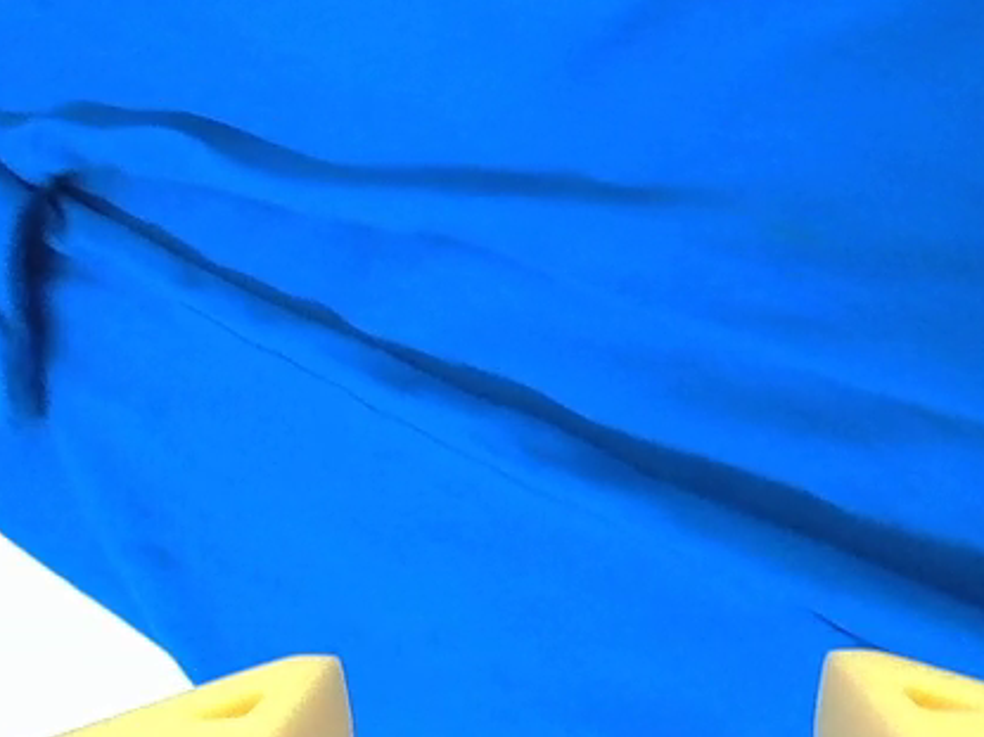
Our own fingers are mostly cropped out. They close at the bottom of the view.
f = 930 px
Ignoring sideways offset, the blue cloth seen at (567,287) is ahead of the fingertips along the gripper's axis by 5.0 in.
